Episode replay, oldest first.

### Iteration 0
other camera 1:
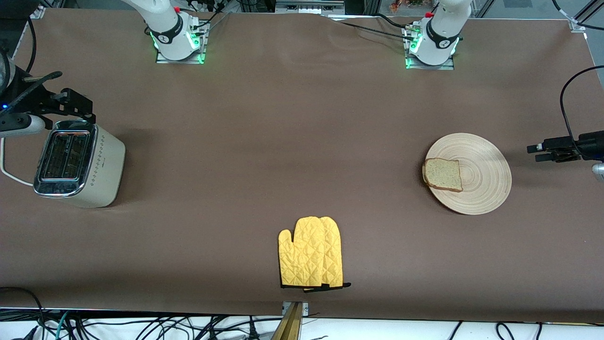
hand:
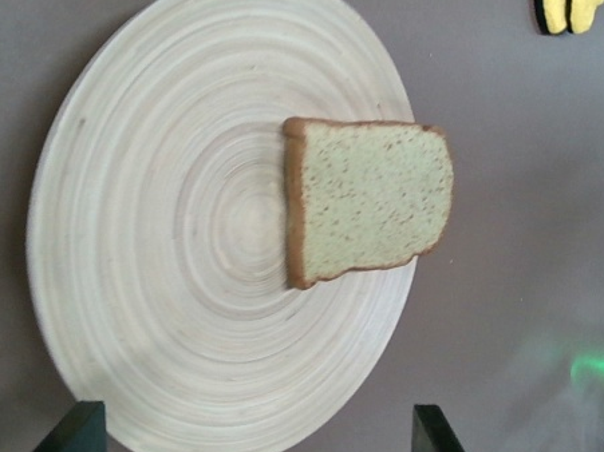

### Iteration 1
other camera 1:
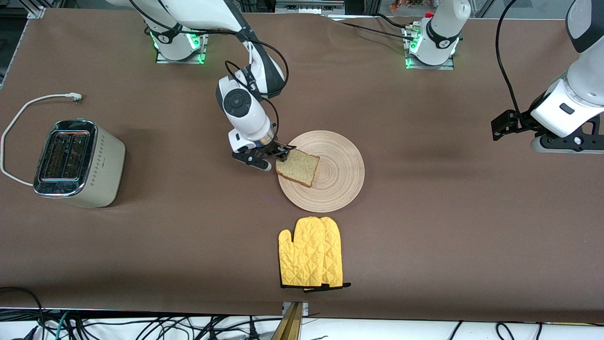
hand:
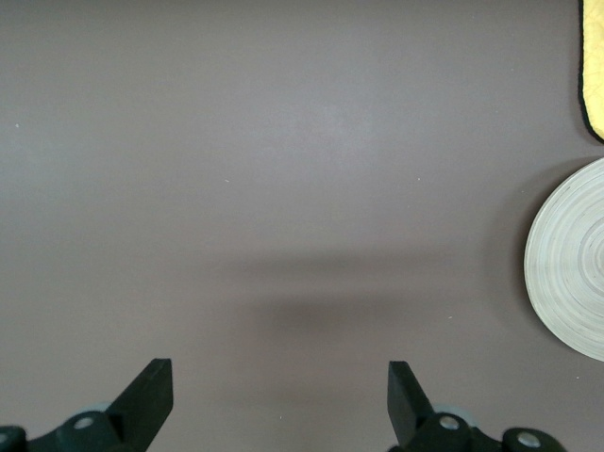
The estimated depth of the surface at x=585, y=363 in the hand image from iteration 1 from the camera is 0.54 meters.
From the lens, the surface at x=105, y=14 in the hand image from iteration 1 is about 0.52 meters away.
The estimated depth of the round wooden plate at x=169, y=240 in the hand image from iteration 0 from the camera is 0.29 meters.
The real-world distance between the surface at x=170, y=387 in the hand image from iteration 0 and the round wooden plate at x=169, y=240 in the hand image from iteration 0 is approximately 0.08 meters.
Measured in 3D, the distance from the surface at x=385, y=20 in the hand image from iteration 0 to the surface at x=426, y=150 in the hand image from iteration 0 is 0.12 meters.
